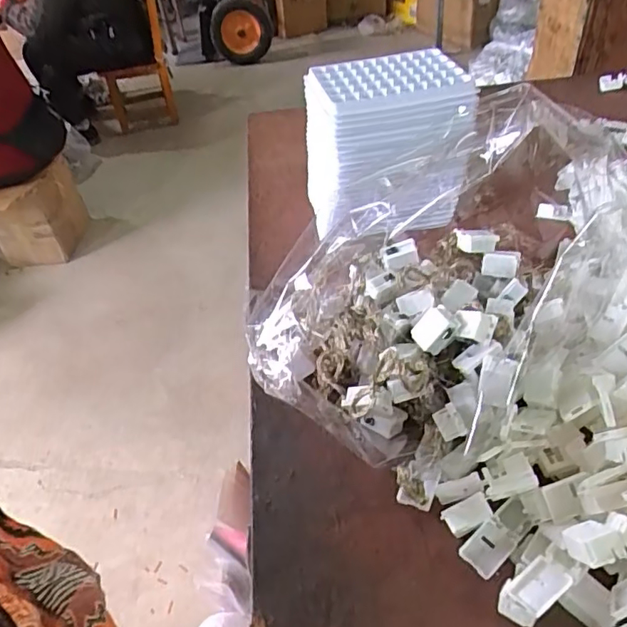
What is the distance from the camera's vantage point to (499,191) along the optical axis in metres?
0.583

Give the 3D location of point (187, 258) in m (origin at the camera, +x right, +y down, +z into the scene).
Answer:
(-0.405, -0.175, 1.771)

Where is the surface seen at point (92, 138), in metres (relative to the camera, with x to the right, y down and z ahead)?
(-0.970, -0.767, 2.413)

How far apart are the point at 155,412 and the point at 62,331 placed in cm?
45.3

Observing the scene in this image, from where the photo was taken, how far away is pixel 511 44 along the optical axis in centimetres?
164.9

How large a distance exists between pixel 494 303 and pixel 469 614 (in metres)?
0.192

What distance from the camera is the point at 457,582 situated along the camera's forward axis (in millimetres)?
288

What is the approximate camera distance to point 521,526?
1.002 ft

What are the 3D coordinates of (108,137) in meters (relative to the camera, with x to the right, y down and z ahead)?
(-0.919, -0.788, 2.470)

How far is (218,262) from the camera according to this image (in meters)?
1.746

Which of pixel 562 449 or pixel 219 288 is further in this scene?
pixel 219 288

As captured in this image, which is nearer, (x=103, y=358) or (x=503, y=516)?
(x=503, y=516)

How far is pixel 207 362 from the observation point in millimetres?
1406

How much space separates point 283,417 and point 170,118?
2.465m

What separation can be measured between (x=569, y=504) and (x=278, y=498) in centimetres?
16.4

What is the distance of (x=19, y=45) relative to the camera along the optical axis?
2.188 meters

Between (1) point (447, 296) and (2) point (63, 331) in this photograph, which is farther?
(2) point (63, 331)

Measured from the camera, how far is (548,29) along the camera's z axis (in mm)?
1306

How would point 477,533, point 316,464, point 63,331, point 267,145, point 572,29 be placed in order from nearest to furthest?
point 477,533
point 316,464
point 267,145
point 572,29
point 63,331

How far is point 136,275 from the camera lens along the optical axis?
1735 mm

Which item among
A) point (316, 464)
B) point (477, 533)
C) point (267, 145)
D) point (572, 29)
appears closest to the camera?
point (477, 533)

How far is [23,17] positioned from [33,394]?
1554mm

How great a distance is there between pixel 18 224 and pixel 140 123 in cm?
104.2
